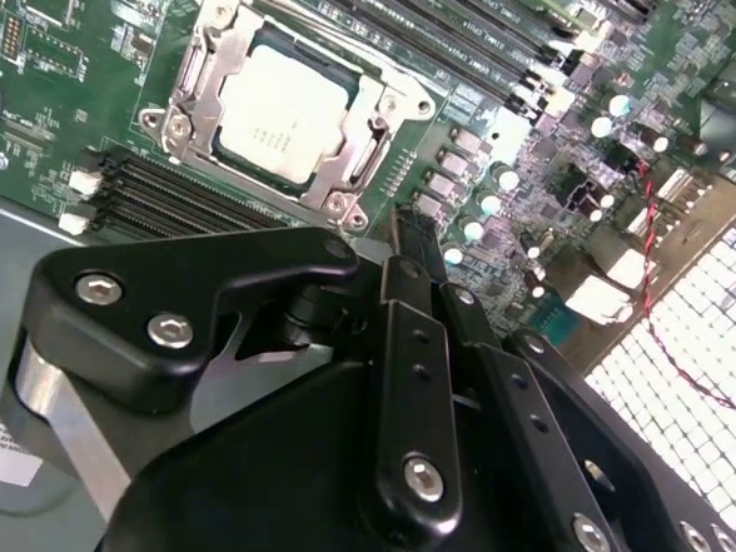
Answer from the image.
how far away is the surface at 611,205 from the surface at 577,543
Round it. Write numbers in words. Seven inches.
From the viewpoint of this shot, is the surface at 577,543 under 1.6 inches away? No.
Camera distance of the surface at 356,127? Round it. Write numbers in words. Seven inches.
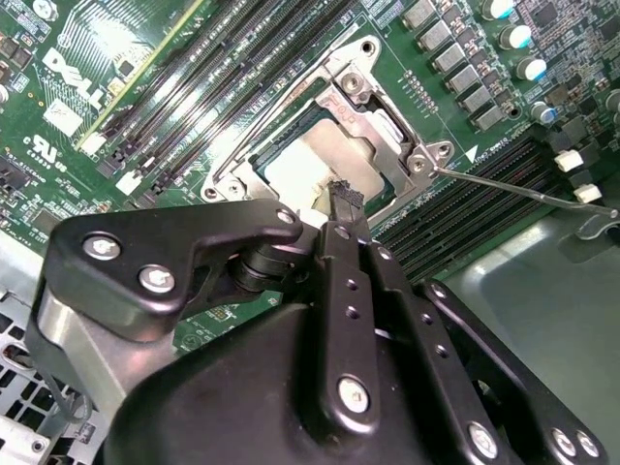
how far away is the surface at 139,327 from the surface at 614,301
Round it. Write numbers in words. Seven inches.
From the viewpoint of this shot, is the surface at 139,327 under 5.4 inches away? Yes.
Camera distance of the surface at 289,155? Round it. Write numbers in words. Seven inches.
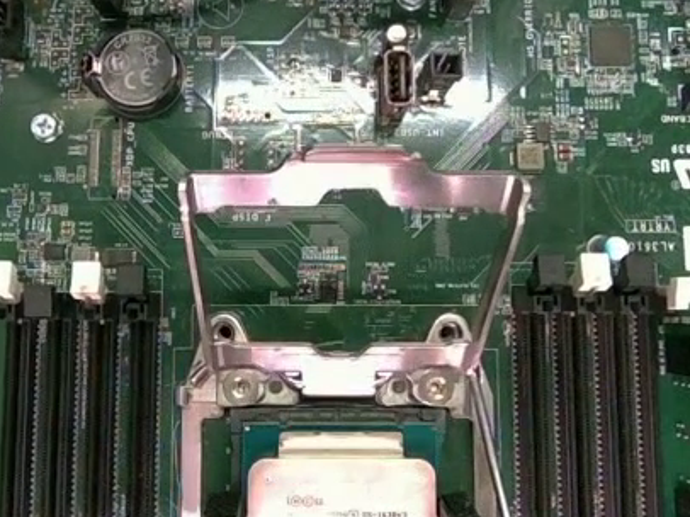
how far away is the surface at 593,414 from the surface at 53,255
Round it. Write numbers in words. Five inches.
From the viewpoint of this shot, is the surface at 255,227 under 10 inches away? Yes.
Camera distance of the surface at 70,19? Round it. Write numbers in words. Seven inches.
